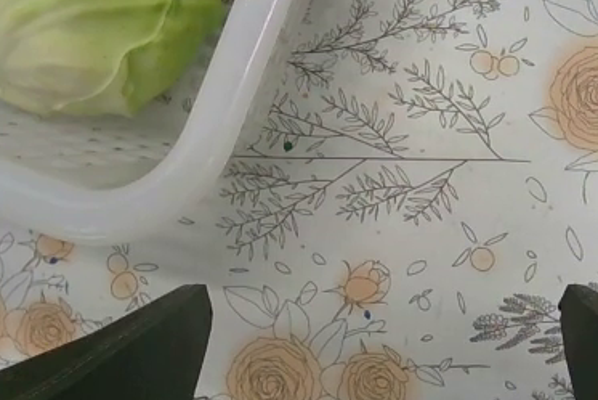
To get the white basket located at (108, 180) centred in the shot as soon as possible, should the camera turn right or left?
left
If you stood in front of the camera looking at it, would the white basket located at (108, 180) be on your right?
yes
